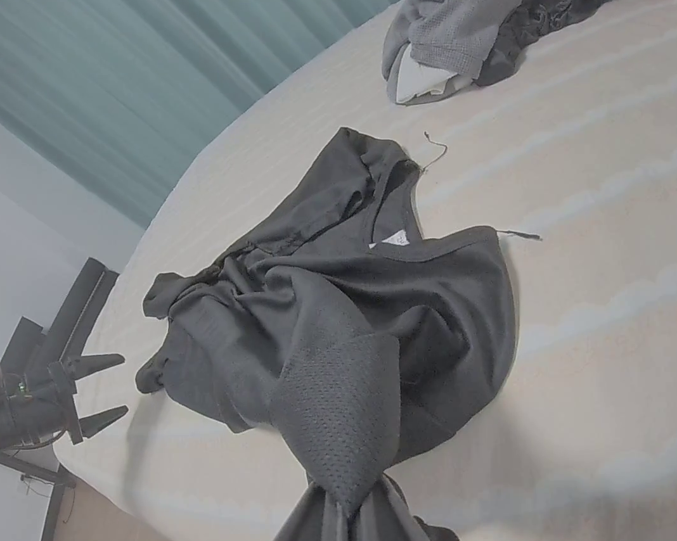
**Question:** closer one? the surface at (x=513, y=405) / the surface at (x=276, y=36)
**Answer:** the surface at (x=513, y=405)

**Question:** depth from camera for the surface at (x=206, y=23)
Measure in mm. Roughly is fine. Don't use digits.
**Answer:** one thousand three hundred thirty-one millimetres

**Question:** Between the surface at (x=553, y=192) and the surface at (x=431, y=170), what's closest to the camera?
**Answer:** the surface at (x=553, y=192)

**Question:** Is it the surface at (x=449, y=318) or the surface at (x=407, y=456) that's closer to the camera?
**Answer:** the surface at (x=407, y=456)

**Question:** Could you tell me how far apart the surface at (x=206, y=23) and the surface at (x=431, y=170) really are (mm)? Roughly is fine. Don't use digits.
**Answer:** one thousand six hundred eighty-five millimetres

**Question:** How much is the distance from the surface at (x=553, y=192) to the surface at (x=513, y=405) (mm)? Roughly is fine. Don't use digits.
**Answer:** one hundred forty-four millimetres

